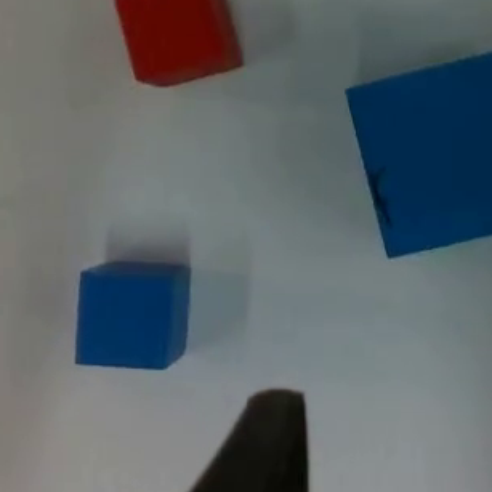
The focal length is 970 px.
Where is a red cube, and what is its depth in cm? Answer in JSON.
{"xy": [177, 24], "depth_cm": 29.8}
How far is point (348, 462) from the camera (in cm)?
31.6
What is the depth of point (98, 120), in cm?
32.8
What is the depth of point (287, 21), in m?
0.323
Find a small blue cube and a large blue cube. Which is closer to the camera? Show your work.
Small blue cube: pixel (132, 314), depth ≈ 29.6 cm
Large blue cube: pixel (449, 151), depth ≈ 26.8 cm
Comparison: 26.8 < 29.6
Closer to the camera: large blue cube
